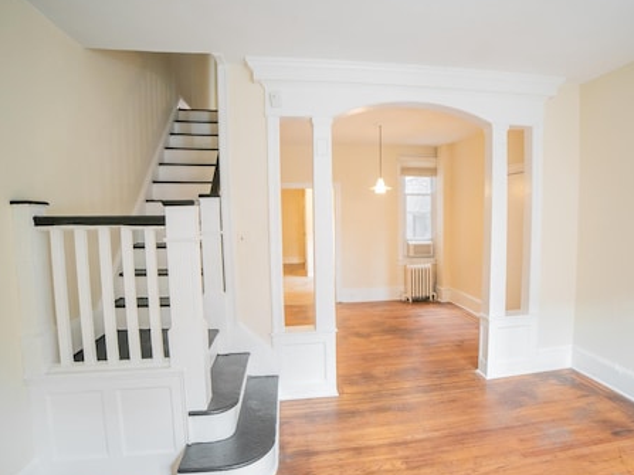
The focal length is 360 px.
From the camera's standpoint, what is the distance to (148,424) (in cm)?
225

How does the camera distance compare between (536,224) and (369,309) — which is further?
(369,309)

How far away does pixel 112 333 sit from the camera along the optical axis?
227 centimetres

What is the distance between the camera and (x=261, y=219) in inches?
122

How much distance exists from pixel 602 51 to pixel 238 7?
2652 millimetres

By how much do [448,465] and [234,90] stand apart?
314cm

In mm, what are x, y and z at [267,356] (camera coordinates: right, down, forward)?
(-398, 1029, 3146)

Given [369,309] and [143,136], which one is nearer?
[143,136]

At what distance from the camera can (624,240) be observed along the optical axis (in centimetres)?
279

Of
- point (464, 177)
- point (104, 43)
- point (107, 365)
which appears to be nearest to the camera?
point (107, 365)

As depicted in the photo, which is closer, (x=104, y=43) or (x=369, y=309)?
(x=104, y=43)

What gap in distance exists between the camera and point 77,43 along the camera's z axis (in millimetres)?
2835

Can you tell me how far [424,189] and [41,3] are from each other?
18.8 ft

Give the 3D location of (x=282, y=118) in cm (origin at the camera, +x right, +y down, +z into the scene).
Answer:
(-26, -99, 314)

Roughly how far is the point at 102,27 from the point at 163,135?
180 cm

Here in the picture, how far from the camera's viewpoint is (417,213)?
266 inches

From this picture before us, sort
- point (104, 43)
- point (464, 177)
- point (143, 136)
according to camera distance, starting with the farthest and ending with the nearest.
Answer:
point (464, 177) → point (143, 136) → point (104, 43)

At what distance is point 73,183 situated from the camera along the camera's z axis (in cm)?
272

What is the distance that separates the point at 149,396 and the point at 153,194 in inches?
88.3

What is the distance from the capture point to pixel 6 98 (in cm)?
218

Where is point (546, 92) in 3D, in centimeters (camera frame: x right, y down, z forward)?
(214, -133, 315)

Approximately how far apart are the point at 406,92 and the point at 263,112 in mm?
1221

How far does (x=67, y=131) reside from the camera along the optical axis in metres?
2.67
